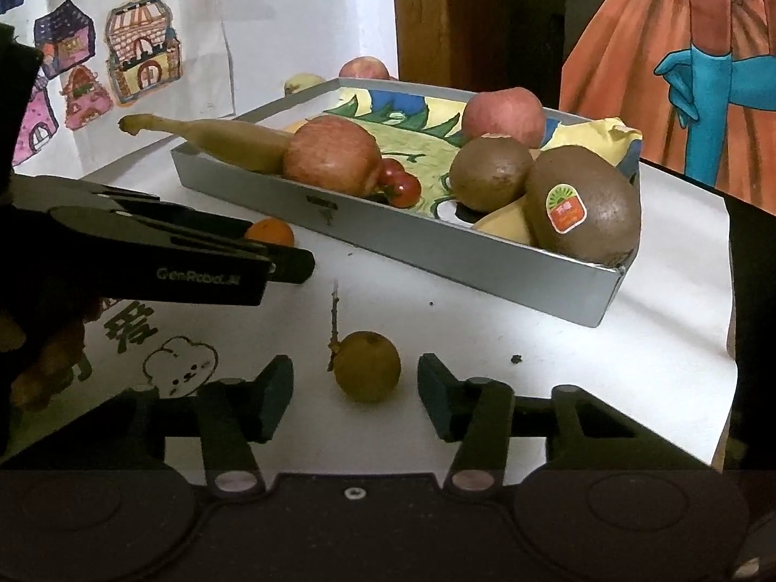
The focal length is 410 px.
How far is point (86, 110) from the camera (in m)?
0.289
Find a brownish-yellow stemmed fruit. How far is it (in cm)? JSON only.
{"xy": [367, 366], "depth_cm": 15.5}
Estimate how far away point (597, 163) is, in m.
0.156
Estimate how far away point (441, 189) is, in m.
0.291
